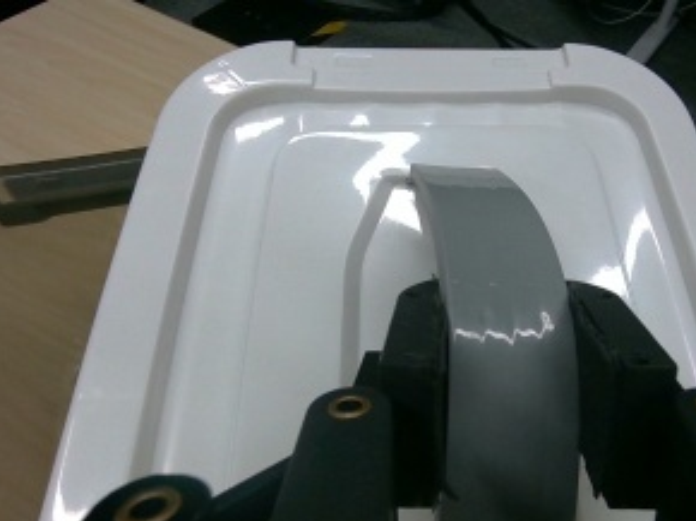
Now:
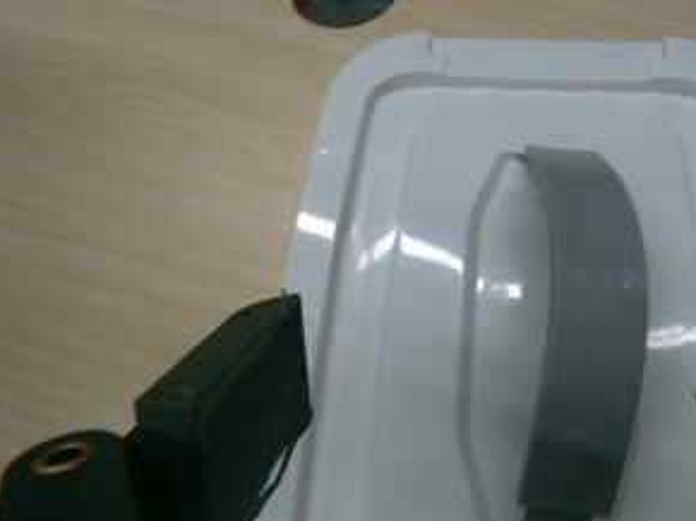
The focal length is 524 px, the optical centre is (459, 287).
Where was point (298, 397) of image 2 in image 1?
on the gripper
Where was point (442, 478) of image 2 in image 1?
out of view
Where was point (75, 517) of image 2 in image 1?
on the gripper
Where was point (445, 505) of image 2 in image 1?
out of view
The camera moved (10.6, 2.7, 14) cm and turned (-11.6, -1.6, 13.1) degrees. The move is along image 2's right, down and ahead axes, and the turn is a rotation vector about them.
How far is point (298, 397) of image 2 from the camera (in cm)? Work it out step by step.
In image 1: it moves with the camera, so can't triangulate
Depth ≈ 9.1 cm
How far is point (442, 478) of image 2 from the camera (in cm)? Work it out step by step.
In image 1: out of view, so can't triangulate
Depth ≈ 15.6 cm
